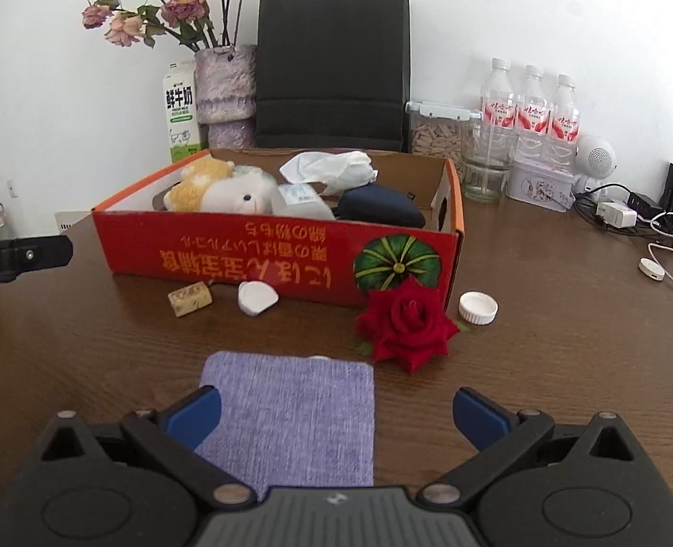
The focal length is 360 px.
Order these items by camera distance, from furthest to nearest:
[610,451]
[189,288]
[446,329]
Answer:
[189,288] → [446,329] → [610,451]

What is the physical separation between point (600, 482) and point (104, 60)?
1145mm

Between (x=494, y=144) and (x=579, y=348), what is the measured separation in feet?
1.155

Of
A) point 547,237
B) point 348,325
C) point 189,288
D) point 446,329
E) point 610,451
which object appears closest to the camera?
point 610,451

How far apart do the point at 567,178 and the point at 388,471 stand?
51.2 cm

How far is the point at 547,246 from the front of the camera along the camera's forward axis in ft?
1.222

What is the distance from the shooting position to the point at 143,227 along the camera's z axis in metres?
0.275

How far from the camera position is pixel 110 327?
0.250m

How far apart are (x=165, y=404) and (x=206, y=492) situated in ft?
0.536

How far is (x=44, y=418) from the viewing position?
16.6 cm

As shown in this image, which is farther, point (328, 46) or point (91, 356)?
point (328, 46)

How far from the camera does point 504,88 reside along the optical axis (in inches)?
19.75

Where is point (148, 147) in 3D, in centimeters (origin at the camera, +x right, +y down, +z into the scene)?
(-49.1, -34.2, 80.5)

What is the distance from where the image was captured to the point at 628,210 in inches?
17.50

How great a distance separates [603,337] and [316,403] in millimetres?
243

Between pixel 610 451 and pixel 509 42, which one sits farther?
pixel 509 42

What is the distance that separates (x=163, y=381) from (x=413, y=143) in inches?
19.60

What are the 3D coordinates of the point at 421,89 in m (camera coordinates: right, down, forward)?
(0.155, -0.344, 0.587)

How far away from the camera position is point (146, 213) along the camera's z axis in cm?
26.6

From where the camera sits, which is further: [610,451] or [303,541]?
[610,451]

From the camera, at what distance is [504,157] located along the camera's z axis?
466mm

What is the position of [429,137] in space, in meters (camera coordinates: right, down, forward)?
(0.146, -0.219, 0.527)

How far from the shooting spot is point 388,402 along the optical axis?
0.634ft
